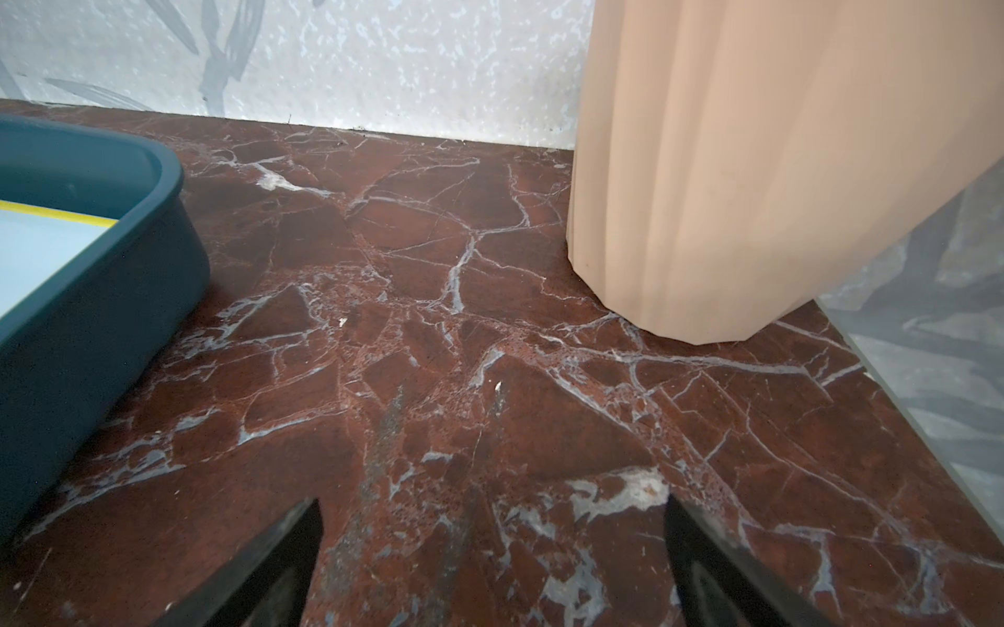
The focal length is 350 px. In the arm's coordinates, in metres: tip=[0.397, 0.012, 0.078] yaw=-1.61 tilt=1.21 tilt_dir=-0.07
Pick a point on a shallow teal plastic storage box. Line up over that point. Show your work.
Shallow teal plastic storage box: pixel (85, 332)
Spot straight below the gripper: (478, 568)
Gap right in the image ≈ -0.163 m
Gap up in the image ≈ 0.063 m
Image right, in the arm's axes = (cos(yaw), sin(yaw)) = (cos(-1.61), sin(-1.61)) = (-0.039, -0.999)
Image up, in the arm's axes = (-sin(yaw), cos(yaw)) = (0.999, -0.039)
Move = gap right * image right + gap up * image up = -0.163 * (-0.039, -0.999) + 0.063 * (0.999, -0.039) = (0.069, 0.160) m
Goal = tip + move = (0.397, 0.012) + (0.069, 0.160) = (0.466, 0.172) m
Length of the move = sqrt(0.069^2 + 0.160^2) = 0.174 m
Lined up to begin with (within 0.02 m)? 0.174 >= 0.02, so no
